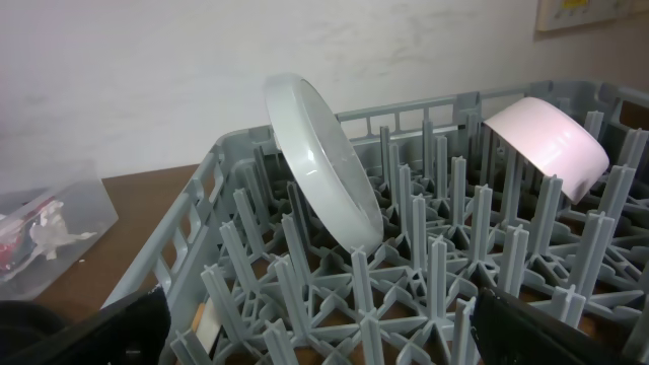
The spot at (539, 116) appears at a camera distance of 28.2 centimeters.
Along the camera's viewing axis, the spot at (309, 312) is 26.8 centimeters out.
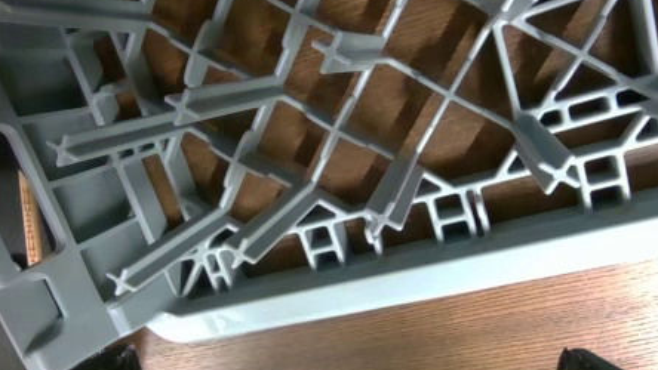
The spot at (617, 36) appears at a camera distance of 19.7 centimeters.
Along the camera's viewing axis, the spot at (243, 292) is 26.0 centimeters out.
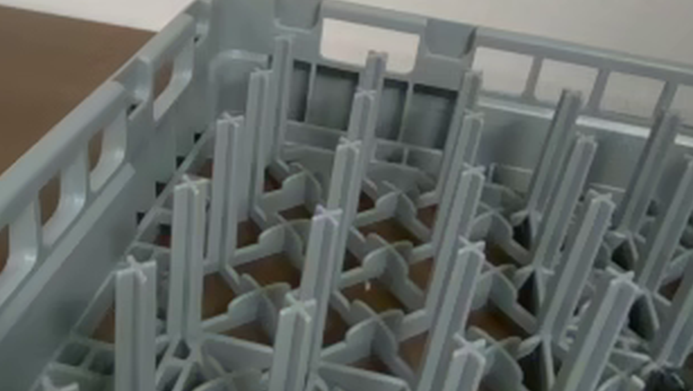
The spot at (396, 227) appears at a camera distance of 38.6 centimeters.
Along the camera's viewing axis, the spot at (425, 209) is 40.0 centimeters out.
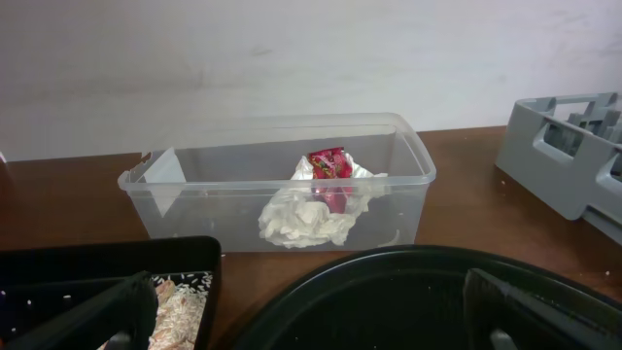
The spot at (427, 270) appears at a camera distance of 29.8 centimeters.
Along the camera's viewing axis, the spot at (294, 218) is 32.4 centimeters out.
